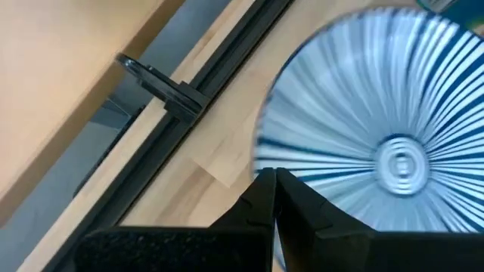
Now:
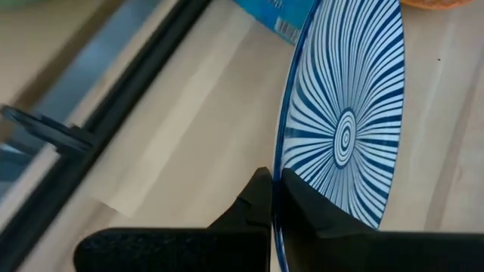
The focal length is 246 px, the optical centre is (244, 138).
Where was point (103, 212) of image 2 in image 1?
[203, 177]
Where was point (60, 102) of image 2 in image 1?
[163, 56]
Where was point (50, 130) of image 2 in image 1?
[161, 85]
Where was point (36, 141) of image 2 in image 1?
[145, 93]
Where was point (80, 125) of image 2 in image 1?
[188, 83]
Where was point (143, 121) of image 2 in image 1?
[249, 84]
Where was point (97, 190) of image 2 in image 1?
[197, 153]
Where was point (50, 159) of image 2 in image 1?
[156, 116]
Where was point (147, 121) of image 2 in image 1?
[253, 85]
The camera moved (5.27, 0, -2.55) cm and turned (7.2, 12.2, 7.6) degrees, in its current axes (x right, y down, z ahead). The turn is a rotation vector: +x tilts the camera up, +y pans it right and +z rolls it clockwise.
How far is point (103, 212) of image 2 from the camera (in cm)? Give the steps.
Same point in image 1: (203, 177)
Lens distortion: small
With the camera's turn undone = (203, 177) rotated by (-7.2, -12.2, -7.6) degrees = (153, 222)
Parallax in x = 153 - 103 = 50 px
Pixels from centre = 153 - 244 = -91 px
Depth = (focal length * move right - pixels from centre * move ahead) / parallax = (246 * 5.27 - (-91) * (-2.55)) / 50 = (1296.42 - 232.05) / 50 = 1064.37 / 50 = 21.3 cm
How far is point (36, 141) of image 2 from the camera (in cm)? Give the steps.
Same point in image 1: (145, 93)
Lens distortion: small
With the camera's turn undone = (145, 93) rotated by (-7.2, -12.2, -7.6) degrees = (75, 139)
Parallax in x = 75 - 36 = 39 px
Pixels from centre = 75 - 244 = -169 px
Depth = (focal length * move right - pixels from centre * move ahead) / parallax = (246 * 5.27 - (-169) * (-2.55)) / 39 = (1296.42 - 430.95) / 39 = 865.47 / 39 = 22.2 cm
